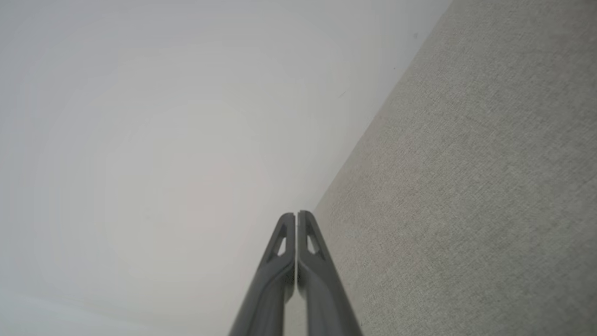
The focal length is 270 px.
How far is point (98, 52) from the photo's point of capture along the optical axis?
436mm

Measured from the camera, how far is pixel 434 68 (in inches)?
11.82

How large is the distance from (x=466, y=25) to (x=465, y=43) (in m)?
0.030

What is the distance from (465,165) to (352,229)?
0.145 meters

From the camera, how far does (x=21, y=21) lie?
394 mm

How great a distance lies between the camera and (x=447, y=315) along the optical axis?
0.176m

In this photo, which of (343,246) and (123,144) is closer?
(343,246)

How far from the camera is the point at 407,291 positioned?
0.210 m

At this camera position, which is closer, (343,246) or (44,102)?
(343,246)

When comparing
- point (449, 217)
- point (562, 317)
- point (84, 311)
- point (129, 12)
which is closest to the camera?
point (562, 317)

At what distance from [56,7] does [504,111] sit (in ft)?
1.982

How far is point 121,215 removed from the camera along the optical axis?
578 millimetres

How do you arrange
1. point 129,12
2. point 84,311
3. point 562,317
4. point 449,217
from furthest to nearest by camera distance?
1. point 84,311
2. point 129,12
3. point 449,217
4. point 562,317

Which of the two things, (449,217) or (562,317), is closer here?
(562,317)

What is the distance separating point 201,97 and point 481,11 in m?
0.425

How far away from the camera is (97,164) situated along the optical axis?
0.517m

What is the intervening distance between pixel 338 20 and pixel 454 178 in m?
0.374

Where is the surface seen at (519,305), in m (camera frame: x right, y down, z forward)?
(0.120, 0.075, 0.143)

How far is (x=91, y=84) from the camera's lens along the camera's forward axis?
1.490 feet

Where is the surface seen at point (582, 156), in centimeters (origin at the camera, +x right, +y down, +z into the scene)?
(15.1, -0.6, 14.1)

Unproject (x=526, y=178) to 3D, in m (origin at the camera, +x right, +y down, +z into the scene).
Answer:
(0.138, 0.007, 0.162)

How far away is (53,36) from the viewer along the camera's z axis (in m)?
0.413

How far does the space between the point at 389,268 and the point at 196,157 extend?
0.437 meters
